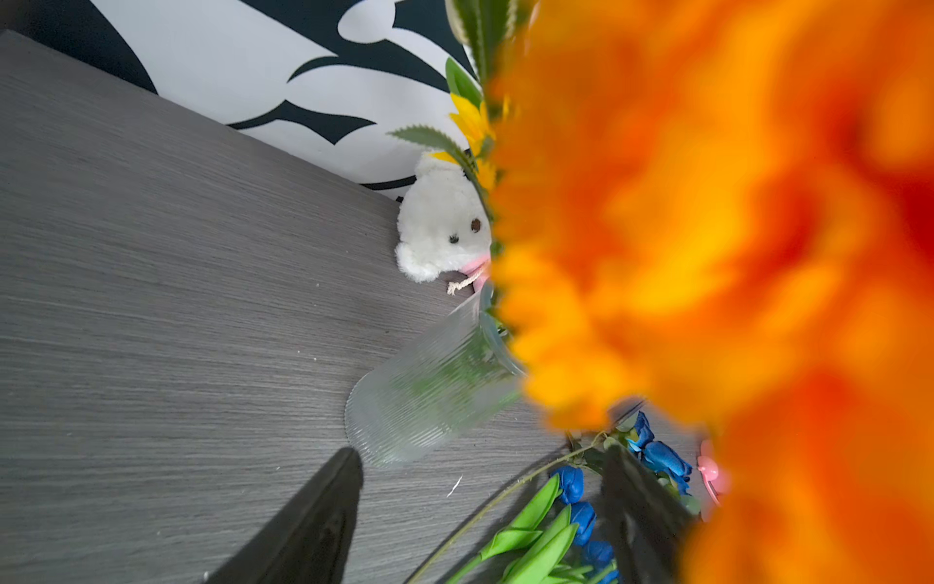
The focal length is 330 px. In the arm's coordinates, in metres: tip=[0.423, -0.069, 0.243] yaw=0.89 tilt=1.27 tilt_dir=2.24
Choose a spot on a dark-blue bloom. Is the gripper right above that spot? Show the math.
Dark-blue bloom: at (569, 473)
Going straight down, the gripper lands at: (296, 538)
Error right in the picture: about 0.273 m
Error up in the picture: about 0.071 m
Picture right, in the arm's axes = (cos(yaw), sin(yaw)) = (cos(0.89), sin(0.89)) = (0.629, 0.777)
Picture up, in the arm's axes = (-sin(yaw), cos(yaw)) = (-0.777, 0.629)
Move = error right * picture right + error up * picture up = 0.273 * (0.629, 0.777) + 0.071 * (-0.777, 0.629) = (0.117, 0.257) m
Goal = tip + move = (0.423, -0.069) + (0.117, 0.257) = (0.540, 0.188) m
Distance to move = sqrt(0.117^2 + 0.257^2) = 0.282 m
Lined up (within 0.02 m)? 0.282 >= 0.02, so no
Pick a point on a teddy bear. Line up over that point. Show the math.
Teddy bear: at (442, 217)
Going straight down, the gripper lands at: (296, 538)
Error right in the picture: about 0.045 m
Error up in the picture: about 0.277 m
Picture right, in the arm's axes = (cos(yaw), sin(yaw)) = (cos(0.89), sin(0.89)) = (0.629, 0.777)
Picture up, in the arm's axes = (-sin(yaw), cos(yaw)) = (-0.777, 0.629)
Move = error right * picture right + error up * picture up = 0.045 * (0.629, 0.777) + 0.277 * (-0.777, 0.629) = (-0.187, 0.209) m
Goal = tip + move = (0.423, -0.069) + (-0.187, 0.209) = (0.236, 0.140) m
Distance to move = sqrt((-0.187)^2 + 0.209^2) = 0.280 m
Lined up before the move (within 0.02 m)? 0.280 >= 0.02, so no
